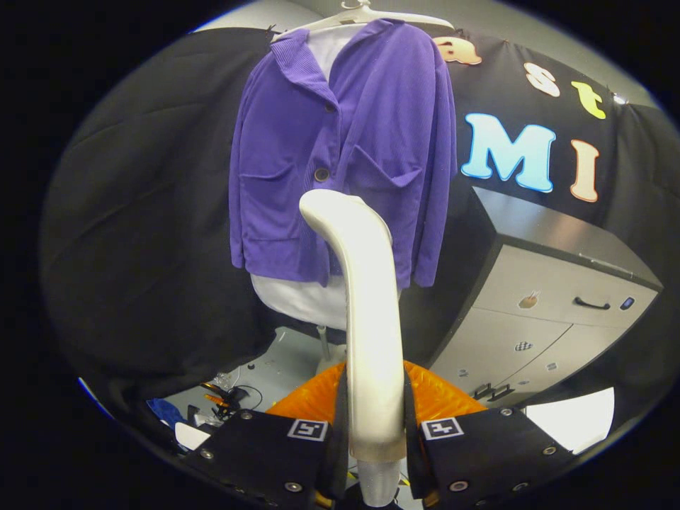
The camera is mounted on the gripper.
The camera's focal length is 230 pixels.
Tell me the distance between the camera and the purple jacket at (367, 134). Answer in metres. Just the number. 0.282
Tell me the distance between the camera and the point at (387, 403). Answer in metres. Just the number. 0.087
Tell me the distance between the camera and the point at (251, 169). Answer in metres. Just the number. 0.362
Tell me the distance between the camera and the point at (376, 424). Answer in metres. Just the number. 0.079
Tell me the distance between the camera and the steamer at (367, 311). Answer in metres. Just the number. 0.120
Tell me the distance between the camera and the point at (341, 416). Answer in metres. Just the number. 0.076
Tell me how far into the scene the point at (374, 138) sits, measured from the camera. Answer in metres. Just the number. 0.286
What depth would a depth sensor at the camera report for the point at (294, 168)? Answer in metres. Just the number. 0.339
